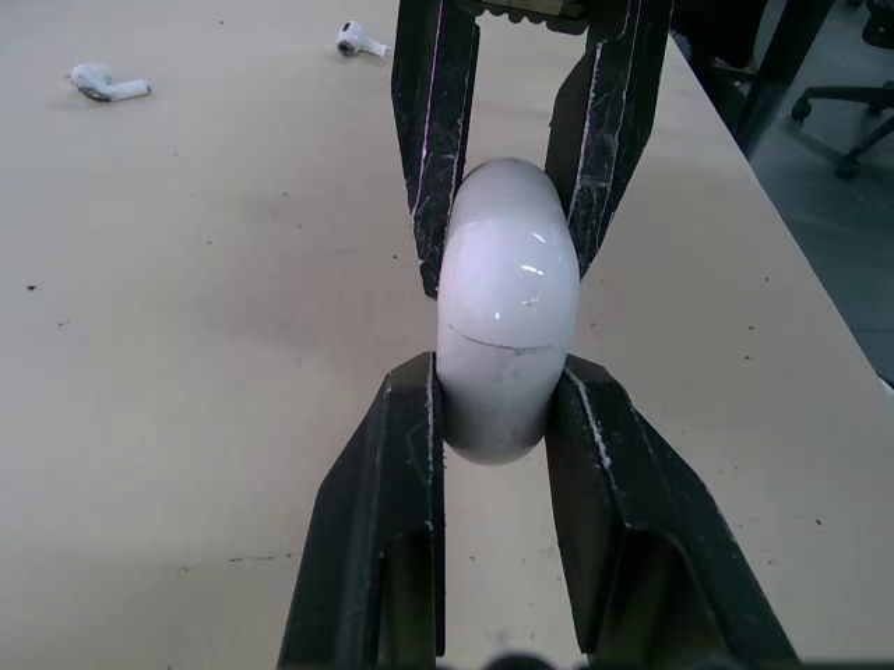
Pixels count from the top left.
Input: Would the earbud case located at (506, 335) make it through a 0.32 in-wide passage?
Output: Nope.
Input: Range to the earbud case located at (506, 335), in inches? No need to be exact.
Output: Its depth is about 3 in.
